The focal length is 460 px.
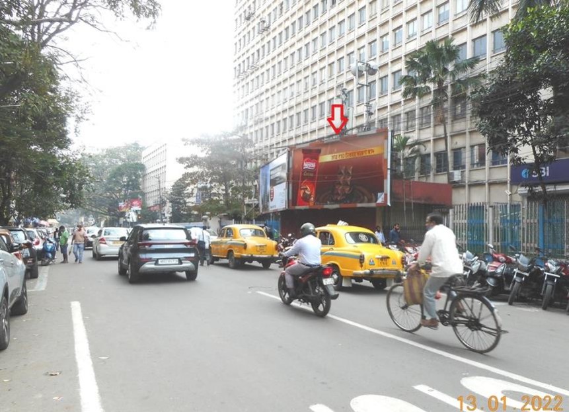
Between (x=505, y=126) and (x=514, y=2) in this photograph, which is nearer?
(x=505, y=126)

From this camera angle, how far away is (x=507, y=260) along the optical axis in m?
10.9

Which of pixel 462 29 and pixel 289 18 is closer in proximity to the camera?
pixel 462 29

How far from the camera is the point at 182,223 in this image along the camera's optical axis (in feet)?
214

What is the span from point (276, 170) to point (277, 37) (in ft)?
92.3

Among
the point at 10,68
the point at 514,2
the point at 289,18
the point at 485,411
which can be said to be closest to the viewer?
the point at 485,411

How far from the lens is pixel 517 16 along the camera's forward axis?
14109 mm

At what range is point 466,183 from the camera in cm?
2927

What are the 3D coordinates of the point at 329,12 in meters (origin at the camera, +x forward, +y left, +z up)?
(43.88, -4.31, 18.57)

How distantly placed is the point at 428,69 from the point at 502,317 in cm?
2176

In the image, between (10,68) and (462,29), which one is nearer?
(10,68)

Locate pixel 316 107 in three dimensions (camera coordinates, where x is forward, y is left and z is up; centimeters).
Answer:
(4509, -319, 971)

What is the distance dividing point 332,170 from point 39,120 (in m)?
15.3

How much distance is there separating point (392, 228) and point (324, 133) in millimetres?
19938

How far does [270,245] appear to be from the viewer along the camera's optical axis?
56.0 ft

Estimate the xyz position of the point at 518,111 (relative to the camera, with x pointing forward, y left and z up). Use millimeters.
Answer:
(13312, -6809, 2751)

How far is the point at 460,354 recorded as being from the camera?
579 cm

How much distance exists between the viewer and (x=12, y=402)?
13.5ft

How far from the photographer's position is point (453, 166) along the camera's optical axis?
3045cm

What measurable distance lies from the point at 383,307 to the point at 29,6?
10118 mm

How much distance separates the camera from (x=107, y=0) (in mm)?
11203

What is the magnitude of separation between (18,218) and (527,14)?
136 feet

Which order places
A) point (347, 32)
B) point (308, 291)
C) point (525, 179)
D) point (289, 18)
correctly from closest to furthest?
point (308, 291) → point (525, 179) → point (347, 32) → point (289, 18)
